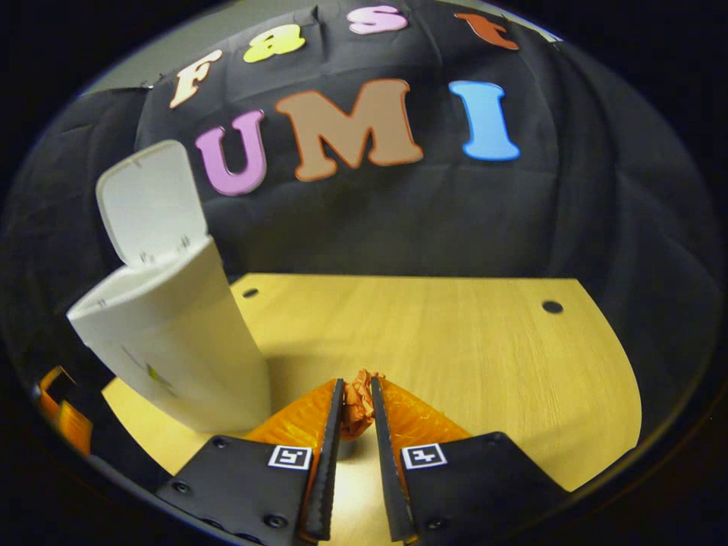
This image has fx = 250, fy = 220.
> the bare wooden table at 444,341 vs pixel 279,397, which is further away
It's the bare wooden table at 444,341.
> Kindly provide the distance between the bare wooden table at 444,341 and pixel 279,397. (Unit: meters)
The distance is about 0.301 m.
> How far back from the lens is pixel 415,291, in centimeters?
Its depth is about 58.1 cm.
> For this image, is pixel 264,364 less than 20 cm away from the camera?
No.
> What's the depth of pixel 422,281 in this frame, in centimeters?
62.3 cm, roughly.
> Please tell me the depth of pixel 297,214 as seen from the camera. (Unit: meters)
I'd estimate 0.701 m.
